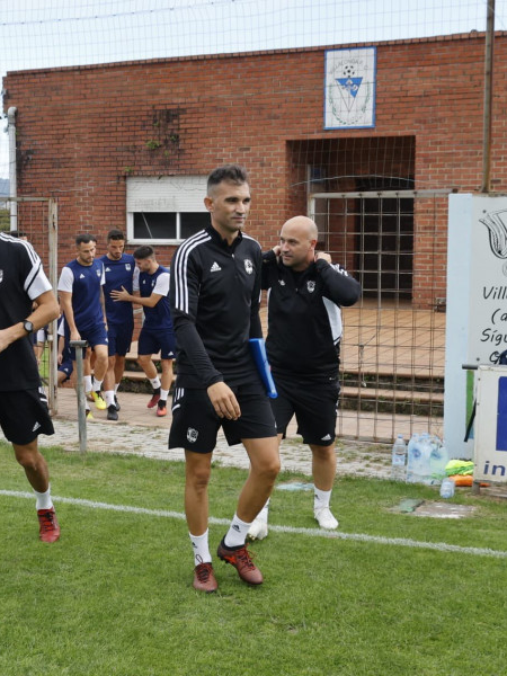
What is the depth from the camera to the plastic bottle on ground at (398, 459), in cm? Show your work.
Edges: (399, 434), (398, 479)
Actual span across the view: about 37.8 cm
Apparent span = sqrt((399 - 398)^2 + (479 - 434)^2) = 45 px
Focal length: about 970 px
Distance = focal length * actual span / apparent span = 970 * 37.8 / 45 = 814.8 cm
